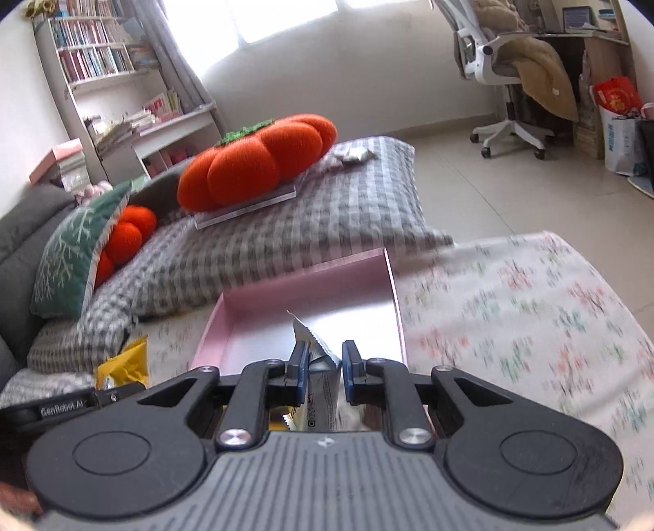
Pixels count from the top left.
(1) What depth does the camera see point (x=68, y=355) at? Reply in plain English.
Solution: Relative to the camera, point (x=68, y=355) sits at a depth of 46.1cm.
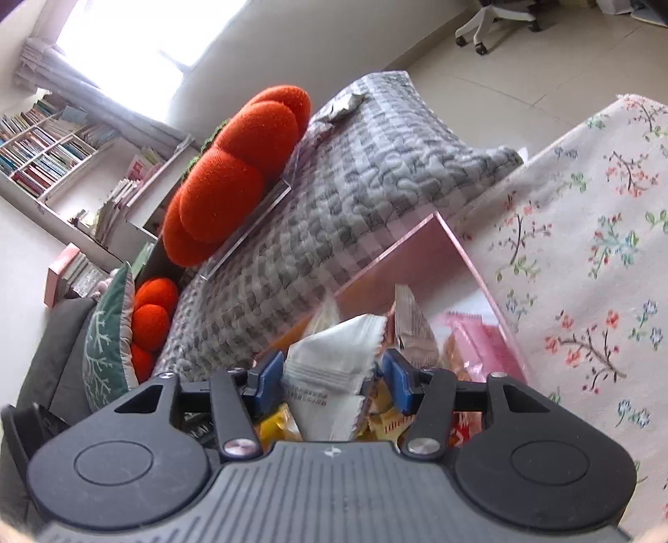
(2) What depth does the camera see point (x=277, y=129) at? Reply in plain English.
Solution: Relative to the camera, point (x=277, y=129) sits at a depth of 38.5cm.
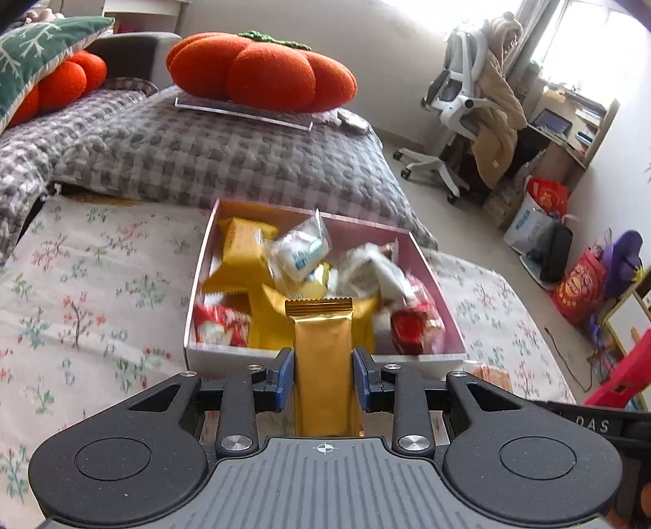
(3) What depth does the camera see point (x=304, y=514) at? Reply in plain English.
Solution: Relative to the camera, point (x=304, y=514) sits at a depth of 4.1cm.
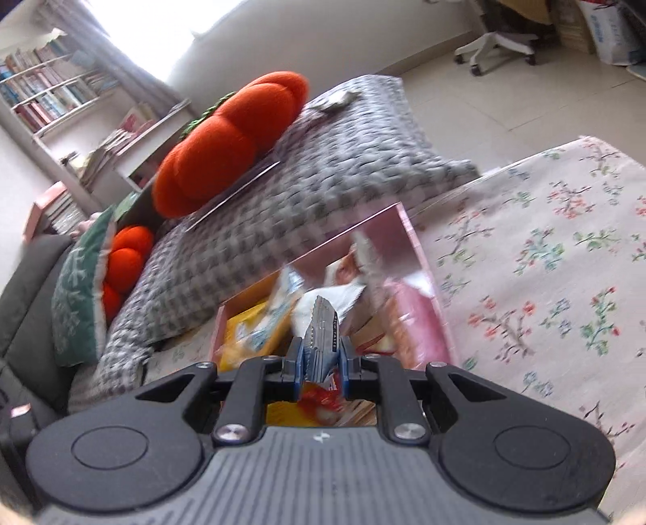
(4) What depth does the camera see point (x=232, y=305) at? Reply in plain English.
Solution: Relative to the camera, point (x=232, y=305) sits at a depth of 36.4cm.
